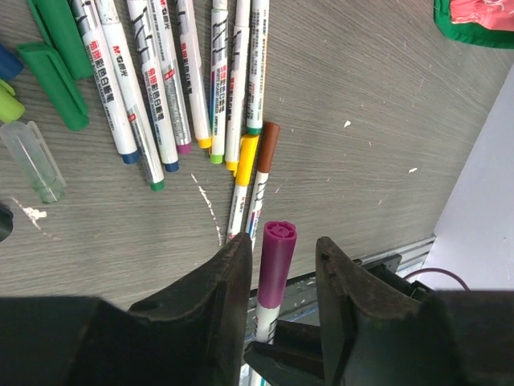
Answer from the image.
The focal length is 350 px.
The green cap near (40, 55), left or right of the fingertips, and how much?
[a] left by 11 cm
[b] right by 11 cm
[a]
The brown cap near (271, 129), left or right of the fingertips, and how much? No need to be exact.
Left by 1 cm
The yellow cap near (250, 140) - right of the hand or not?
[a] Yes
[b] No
[b]
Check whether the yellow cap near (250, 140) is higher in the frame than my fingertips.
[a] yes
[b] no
[a]
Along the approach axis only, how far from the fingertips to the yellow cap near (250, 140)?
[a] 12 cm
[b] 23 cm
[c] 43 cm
[a]
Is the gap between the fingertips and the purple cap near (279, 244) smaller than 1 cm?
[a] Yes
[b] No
[b]
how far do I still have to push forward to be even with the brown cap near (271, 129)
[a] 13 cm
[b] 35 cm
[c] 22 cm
[a]
